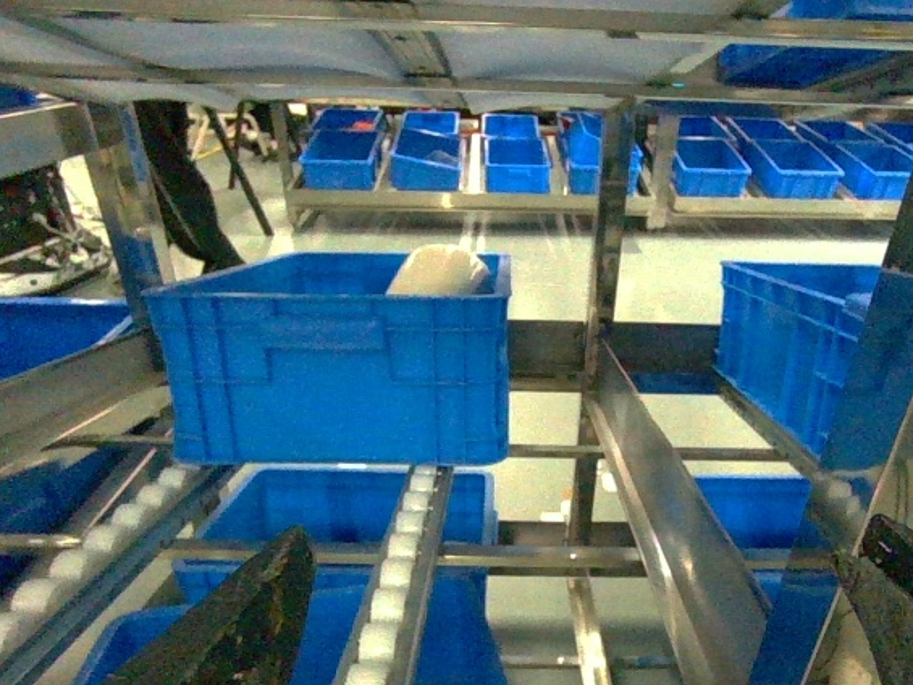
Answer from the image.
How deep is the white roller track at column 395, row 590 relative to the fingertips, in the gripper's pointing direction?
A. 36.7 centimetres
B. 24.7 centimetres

B

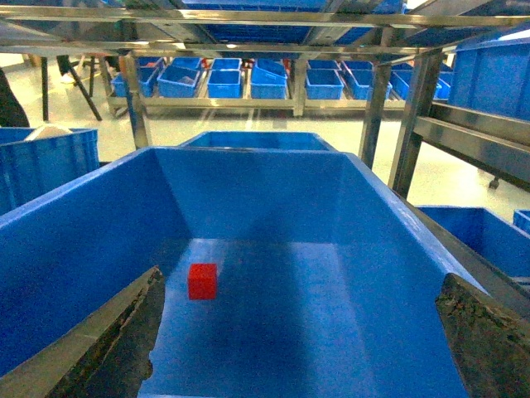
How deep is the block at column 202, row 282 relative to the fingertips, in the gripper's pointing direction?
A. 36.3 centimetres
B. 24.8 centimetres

B

